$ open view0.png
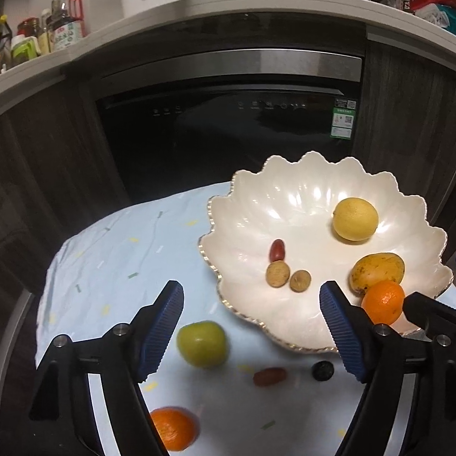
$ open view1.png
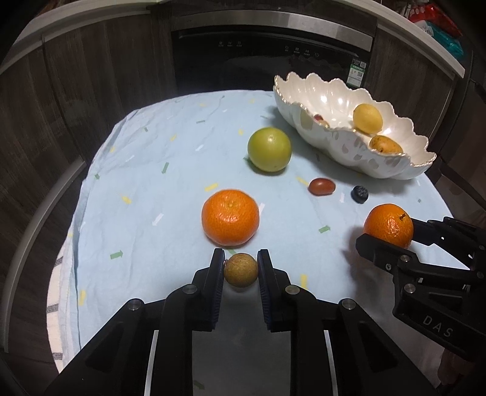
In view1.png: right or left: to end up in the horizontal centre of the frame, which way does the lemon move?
Left
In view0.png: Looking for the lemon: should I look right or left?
Right
